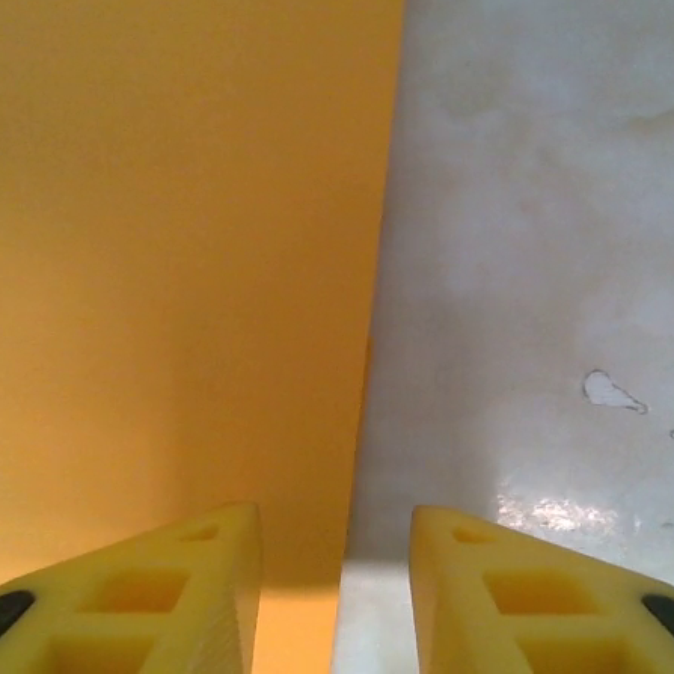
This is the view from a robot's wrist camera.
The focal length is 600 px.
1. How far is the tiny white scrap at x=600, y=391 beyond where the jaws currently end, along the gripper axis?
It's 1.7 centimetres.
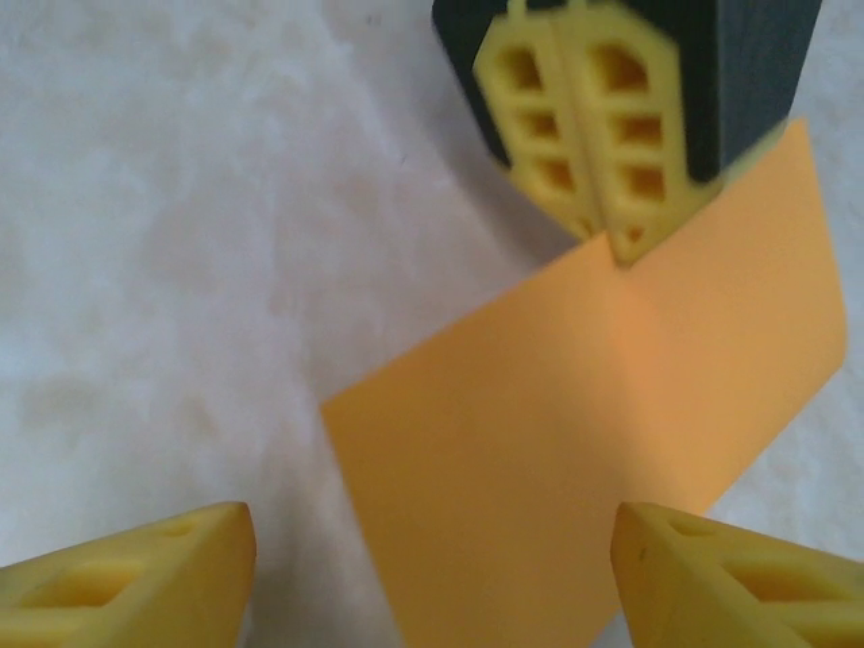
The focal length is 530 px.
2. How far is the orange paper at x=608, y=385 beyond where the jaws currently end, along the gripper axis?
It's 3.2 centimetres.
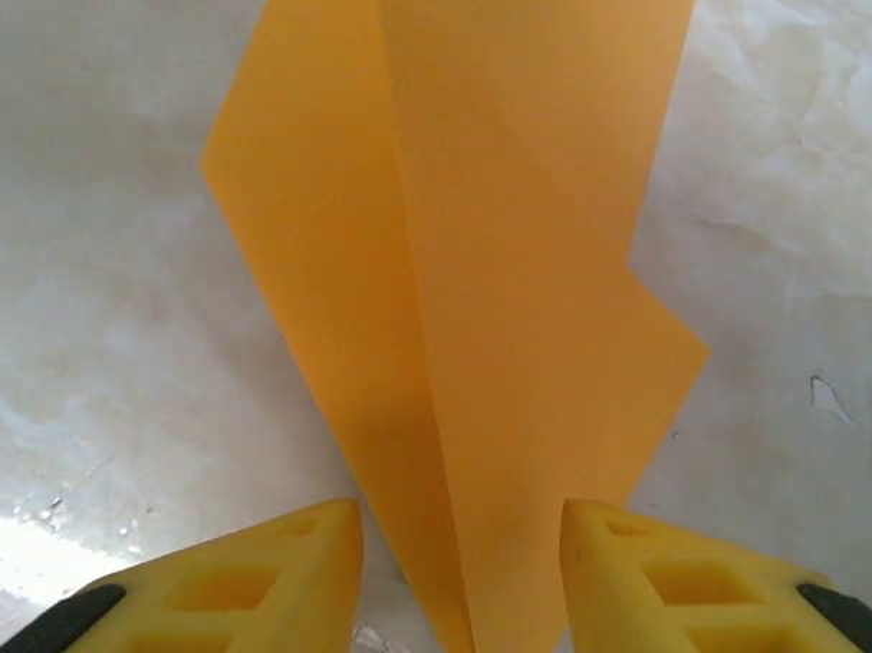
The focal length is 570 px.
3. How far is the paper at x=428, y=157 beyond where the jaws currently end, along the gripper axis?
It's 6.1 centimetres.
